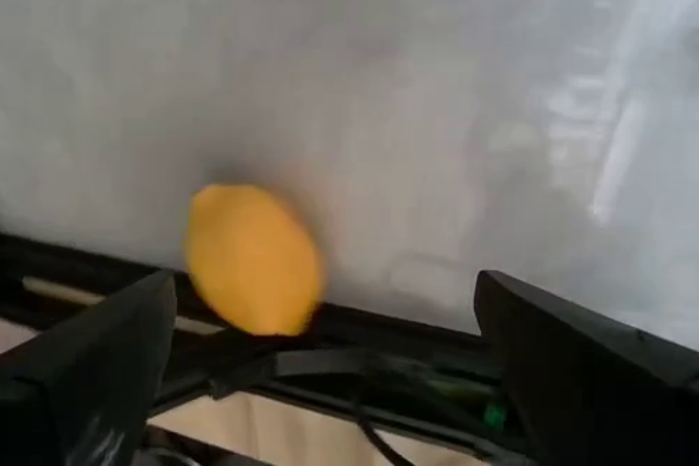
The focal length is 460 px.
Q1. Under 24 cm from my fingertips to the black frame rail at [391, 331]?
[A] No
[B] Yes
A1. B

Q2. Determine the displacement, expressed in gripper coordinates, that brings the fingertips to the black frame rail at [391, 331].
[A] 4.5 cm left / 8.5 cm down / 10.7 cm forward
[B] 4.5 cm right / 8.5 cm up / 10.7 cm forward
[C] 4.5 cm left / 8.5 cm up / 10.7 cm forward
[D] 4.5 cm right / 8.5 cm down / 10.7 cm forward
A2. D

